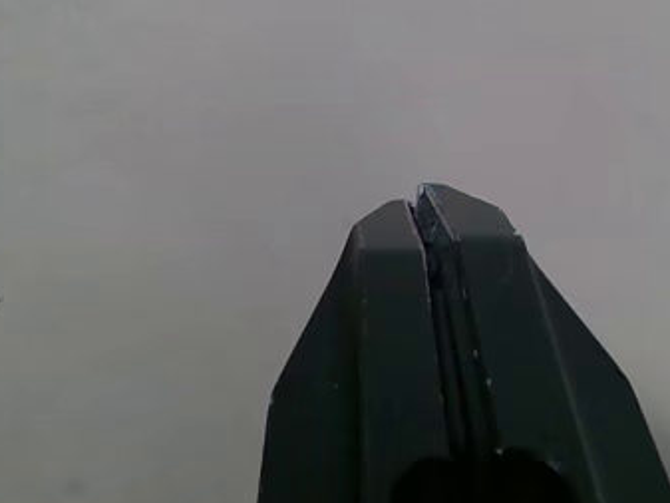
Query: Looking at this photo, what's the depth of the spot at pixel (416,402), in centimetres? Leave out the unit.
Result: 6.3
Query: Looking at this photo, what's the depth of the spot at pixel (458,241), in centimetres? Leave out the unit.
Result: 7.4
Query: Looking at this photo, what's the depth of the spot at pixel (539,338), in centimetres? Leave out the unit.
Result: 6.7
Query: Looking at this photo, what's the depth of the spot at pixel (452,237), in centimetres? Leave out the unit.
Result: 7.5
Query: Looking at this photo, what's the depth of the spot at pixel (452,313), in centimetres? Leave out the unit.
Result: 7.0
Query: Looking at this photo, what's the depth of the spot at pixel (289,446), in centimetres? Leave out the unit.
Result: 6.4
